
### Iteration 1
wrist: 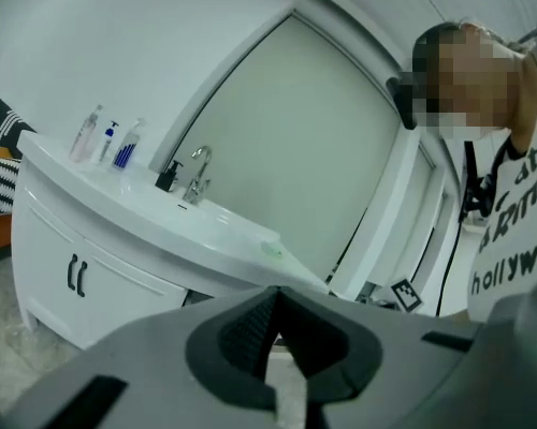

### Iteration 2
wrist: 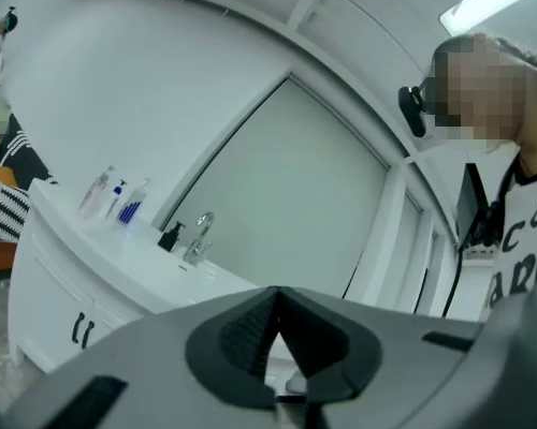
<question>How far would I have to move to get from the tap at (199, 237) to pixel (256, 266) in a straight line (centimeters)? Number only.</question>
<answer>48.3</answer>
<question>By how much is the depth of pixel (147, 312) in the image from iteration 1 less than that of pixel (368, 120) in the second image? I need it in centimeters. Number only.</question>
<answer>101.5</answer>
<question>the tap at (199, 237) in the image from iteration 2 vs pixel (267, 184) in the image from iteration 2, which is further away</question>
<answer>pixel (267, 184) in the image from iteration 2</answer>
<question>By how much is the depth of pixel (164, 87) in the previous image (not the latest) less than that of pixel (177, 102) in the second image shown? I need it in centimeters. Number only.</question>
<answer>19.3</answer>
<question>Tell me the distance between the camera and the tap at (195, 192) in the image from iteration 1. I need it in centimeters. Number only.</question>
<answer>70.0</answer>
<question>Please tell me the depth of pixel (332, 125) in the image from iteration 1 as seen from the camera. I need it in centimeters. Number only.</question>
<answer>110.8</answer>
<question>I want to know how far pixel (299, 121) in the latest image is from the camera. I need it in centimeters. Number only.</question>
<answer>129.8</answer>
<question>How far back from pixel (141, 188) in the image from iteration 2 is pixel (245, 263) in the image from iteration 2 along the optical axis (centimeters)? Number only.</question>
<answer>43.6</answer>
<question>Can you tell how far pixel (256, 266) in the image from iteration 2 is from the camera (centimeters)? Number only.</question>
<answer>108.5</answer>
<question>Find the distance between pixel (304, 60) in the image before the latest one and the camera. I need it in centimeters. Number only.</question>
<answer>95.1</answer>
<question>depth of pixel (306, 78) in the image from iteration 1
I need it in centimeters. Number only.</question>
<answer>98.6</answer>
